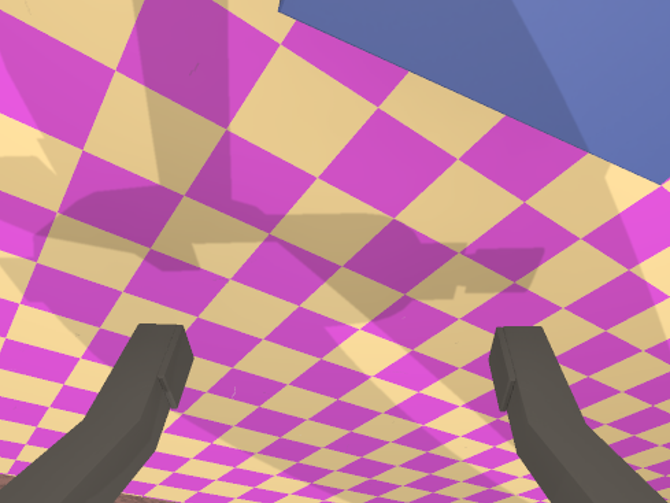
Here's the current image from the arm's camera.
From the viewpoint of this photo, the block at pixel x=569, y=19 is 6cm away.
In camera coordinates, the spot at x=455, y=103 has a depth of 10cm.
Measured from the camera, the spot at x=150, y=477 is 26cm away.
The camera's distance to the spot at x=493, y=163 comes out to 11cm.
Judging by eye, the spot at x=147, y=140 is 11cm from the camera.
